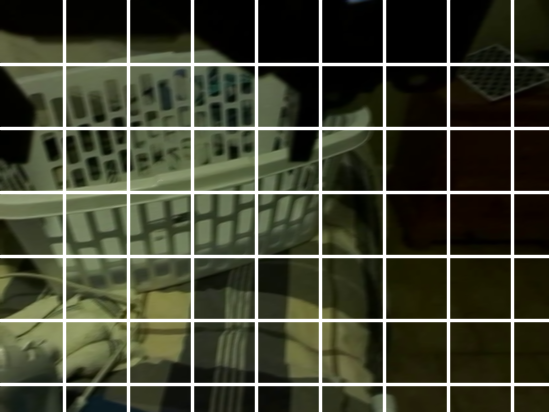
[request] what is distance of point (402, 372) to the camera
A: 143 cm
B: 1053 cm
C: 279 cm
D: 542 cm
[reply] A
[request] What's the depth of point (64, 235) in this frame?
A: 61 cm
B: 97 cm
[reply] A
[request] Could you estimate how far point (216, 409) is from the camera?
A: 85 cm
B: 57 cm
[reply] B
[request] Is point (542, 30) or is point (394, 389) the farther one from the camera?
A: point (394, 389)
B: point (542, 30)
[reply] B
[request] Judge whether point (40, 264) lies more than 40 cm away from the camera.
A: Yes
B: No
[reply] A
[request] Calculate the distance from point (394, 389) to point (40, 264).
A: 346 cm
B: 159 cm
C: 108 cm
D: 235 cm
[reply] C
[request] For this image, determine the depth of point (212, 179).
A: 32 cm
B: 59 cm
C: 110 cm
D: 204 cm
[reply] B
